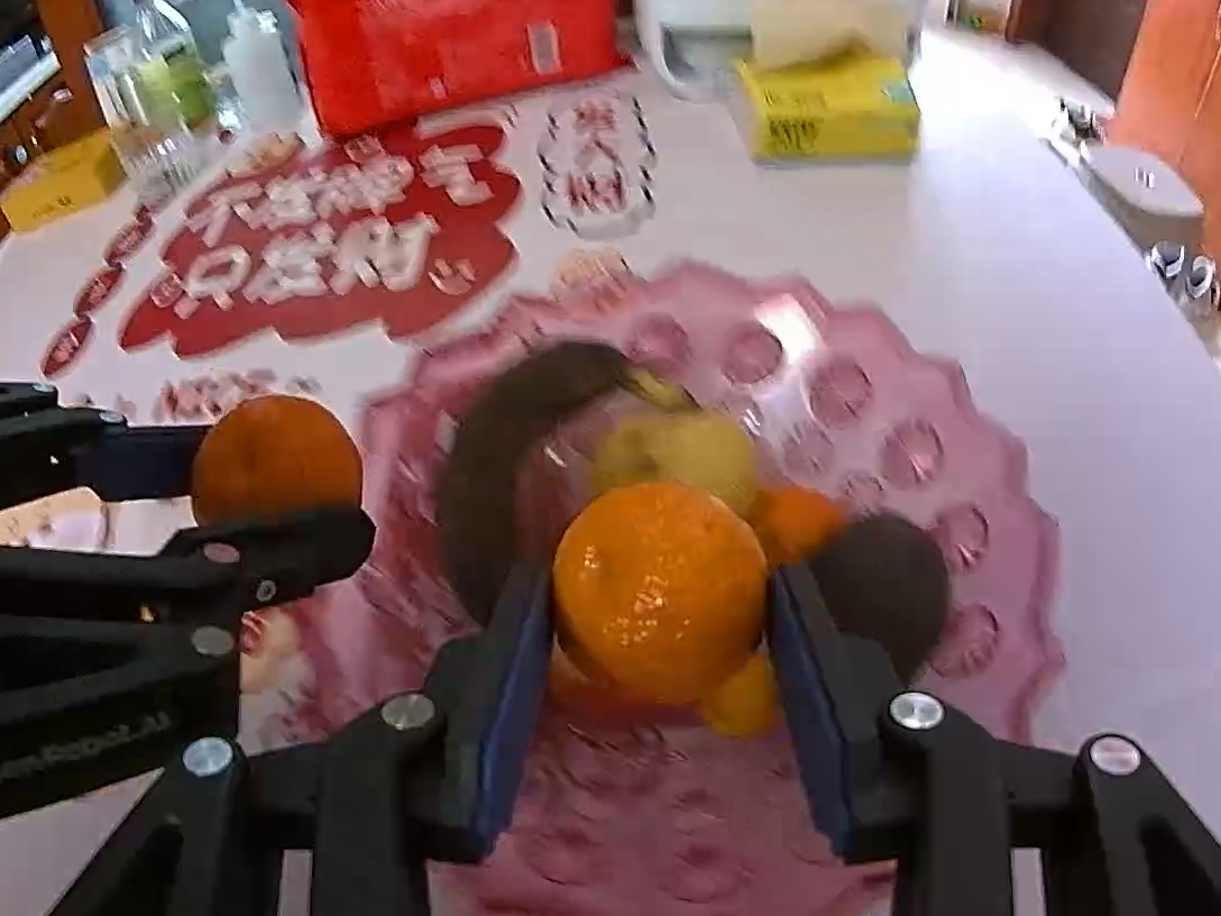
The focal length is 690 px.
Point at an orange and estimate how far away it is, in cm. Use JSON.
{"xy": [659, 578], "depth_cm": 10.7}
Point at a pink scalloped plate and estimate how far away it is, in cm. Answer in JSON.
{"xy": [659, 842], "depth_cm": 19.0}
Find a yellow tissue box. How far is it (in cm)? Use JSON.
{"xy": [853, 107], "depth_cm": 45.5}
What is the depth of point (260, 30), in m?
0.519
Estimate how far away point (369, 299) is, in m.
0.407
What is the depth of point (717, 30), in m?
0.500
